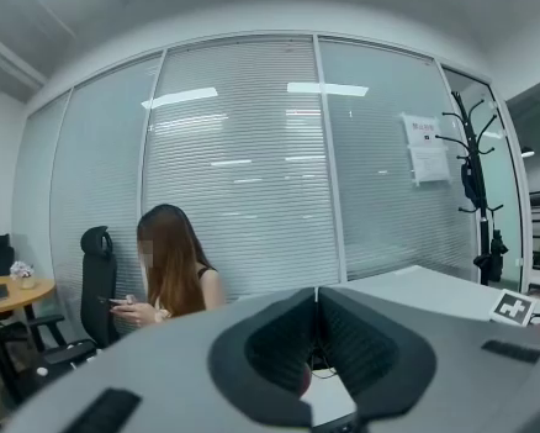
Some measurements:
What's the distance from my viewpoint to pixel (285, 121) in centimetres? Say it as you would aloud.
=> ninety-three centimetres
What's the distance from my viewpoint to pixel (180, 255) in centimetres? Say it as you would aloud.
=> seventy centimetres
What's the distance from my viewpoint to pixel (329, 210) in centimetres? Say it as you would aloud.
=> ninety-one centimetres
